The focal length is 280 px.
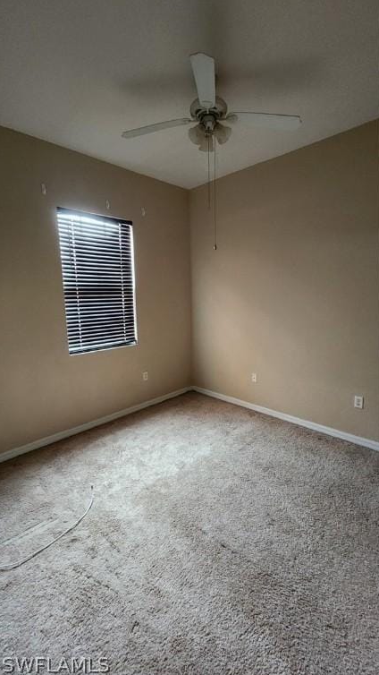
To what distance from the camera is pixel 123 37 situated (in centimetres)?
148

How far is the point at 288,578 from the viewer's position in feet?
4.53

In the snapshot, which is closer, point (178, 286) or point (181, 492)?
point (181, 492)

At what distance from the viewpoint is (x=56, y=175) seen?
2.53 metres

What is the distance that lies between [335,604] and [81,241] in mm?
3137

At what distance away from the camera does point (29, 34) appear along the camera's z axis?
145cm

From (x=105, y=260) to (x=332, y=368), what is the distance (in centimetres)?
252

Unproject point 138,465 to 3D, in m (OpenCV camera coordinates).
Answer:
(-0.42, 1.05, 2.32)

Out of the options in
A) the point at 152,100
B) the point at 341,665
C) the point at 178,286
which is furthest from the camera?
the point at 178,286

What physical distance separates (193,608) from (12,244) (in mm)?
2686

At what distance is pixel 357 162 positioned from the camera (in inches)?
91.6

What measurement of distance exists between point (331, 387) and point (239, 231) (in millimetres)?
1927

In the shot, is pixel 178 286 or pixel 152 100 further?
pixel 178 286

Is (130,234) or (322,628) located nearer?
(322,628)

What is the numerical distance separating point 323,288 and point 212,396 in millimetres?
1934

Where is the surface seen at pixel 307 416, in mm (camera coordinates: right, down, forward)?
(1213, 809, 2889)

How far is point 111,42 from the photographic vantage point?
151cm

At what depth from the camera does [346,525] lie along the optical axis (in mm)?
1677

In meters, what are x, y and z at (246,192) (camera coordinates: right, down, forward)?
(0.62, -1.59, 3.08)

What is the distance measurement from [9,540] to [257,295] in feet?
9.36

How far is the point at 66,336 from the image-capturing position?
8.96 ft

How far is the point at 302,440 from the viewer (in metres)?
2.65

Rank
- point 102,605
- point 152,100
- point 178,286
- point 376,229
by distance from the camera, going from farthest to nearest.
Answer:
point 178,286 > point 376,229 > point 152,100 > point 102,605
